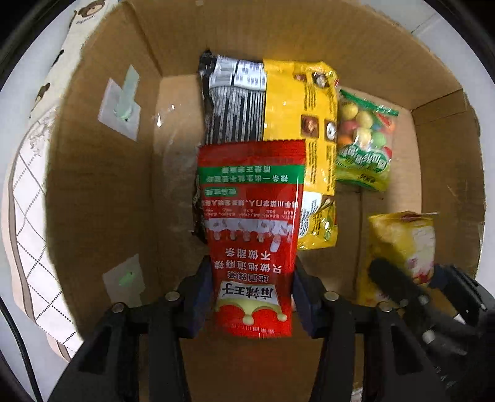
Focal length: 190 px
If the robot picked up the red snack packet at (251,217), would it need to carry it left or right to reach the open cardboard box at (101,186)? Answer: left
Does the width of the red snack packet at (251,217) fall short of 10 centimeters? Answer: Yes
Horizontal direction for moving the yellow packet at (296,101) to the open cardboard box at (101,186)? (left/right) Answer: left
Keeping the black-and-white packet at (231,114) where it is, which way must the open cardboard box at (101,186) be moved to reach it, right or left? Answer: right
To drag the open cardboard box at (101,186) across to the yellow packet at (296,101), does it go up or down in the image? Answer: up
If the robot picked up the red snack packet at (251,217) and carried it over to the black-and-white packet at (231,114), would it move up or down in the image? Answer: up
